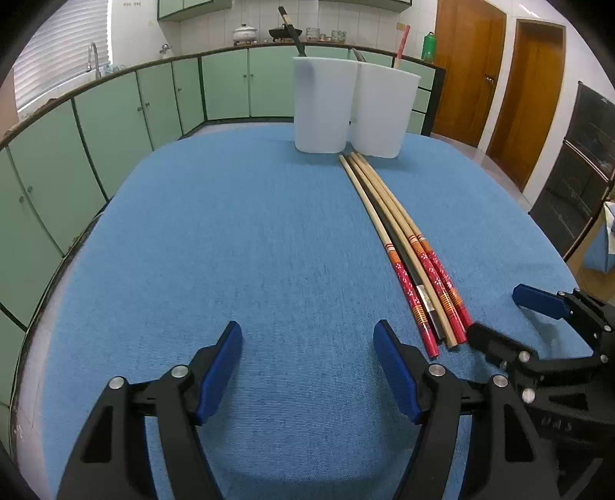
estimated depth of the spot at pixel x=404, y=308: 0.140 meters
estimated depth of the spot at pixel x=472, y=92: 1.590 meters
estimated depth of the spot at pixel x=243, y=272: 0.152 meters
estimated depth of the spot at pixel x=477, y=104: 1.670 meters
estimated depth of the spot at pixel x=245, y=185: 0.219 meters
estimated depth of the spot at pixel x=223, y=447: 0.083 meters
